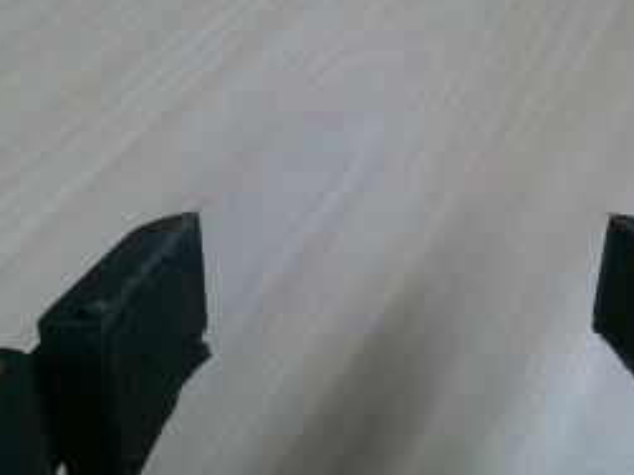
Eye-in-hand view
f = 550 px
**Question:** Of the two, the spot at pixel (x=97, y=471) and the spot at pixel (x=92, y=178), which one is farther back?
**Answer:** The spot at pixel (x=92, y=178)

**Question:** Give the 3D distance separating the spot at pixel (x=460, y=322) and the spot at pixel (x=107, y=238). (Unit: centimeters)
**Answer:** 10.4 centimetres

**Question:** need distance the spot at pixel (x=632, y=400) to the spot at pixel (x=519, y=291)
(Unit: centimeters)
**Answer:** 4.1 centimetres

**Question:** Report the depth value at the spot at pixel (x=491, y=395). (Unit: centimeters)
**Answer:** 14.5 centimetres

